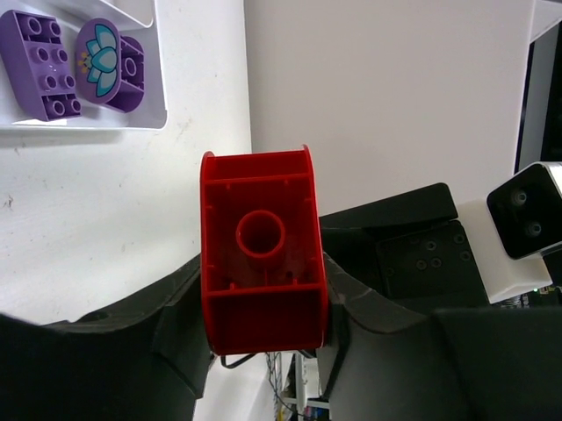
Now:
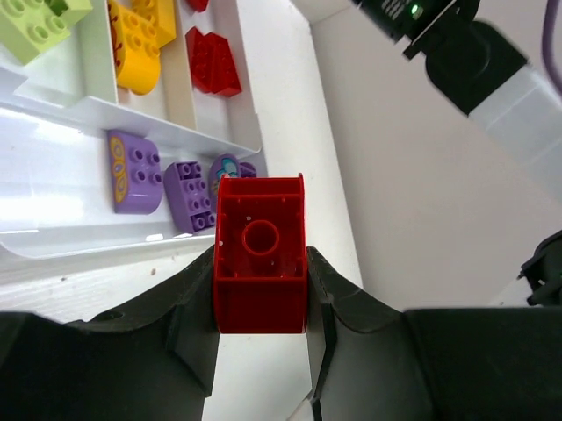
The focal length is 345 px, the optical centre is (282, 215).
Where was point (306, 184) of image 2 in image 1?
[208, 81]
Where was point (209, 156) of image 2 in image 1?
[75, 15]
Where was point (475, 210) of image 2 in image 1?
[371, 139]
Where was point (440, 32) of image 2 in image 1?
moved
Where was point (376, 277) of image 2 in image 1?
hidden
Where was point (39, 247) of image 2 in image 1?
out of view
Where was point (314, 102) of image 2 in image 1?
out of view
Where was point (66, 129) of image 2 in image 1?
out of view
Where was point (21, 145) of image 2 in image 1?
out of view
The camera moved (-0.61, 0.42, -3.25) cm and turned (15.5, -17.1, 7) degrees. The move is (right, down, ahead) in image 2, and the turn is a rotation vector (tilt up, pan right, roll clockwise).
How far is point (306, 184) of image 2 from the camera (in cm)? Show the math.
In image 1: (208, 81)
Lens distortion: small
Without the rotation = (208, 81) rotated by (-15.5, 17.1, -7) degrees = (305, 186)
Shift in y = 186 - 184 = 2 px, too small to triangulate
Depth ≈ 59.5 cm
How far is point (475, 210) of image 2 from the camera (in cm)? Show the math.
In image 1: (371, 139)
Lens distortion: small
Without the rotation = (371, 139) rotated by (-15.5, 17.1, -7) degrees = (484, 212)
Shift in x = 484 - 475 = 9 px, too small to triangulate
Depth ≈ 69.7 cm
